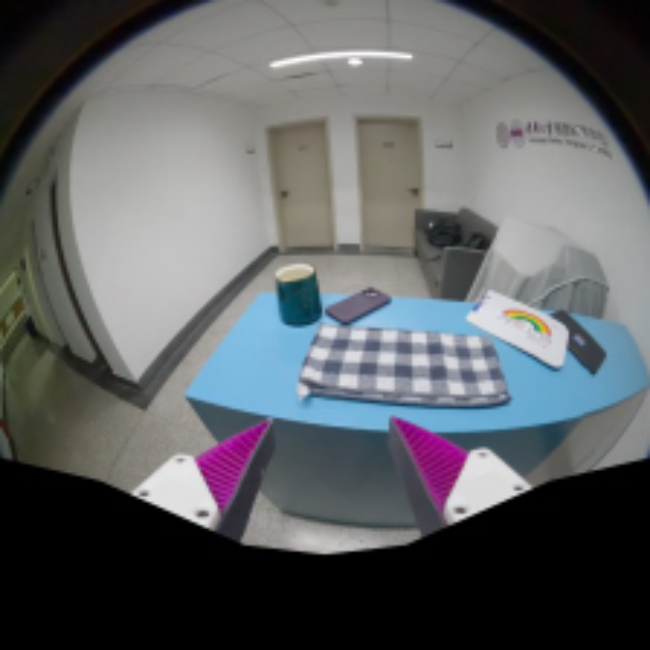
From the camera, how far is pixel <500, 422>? Its depth is about 0.32 m.
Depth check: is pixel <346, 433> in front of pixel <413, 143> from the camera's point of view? yes
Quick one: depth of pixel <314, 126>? I'd say 2.92 m.
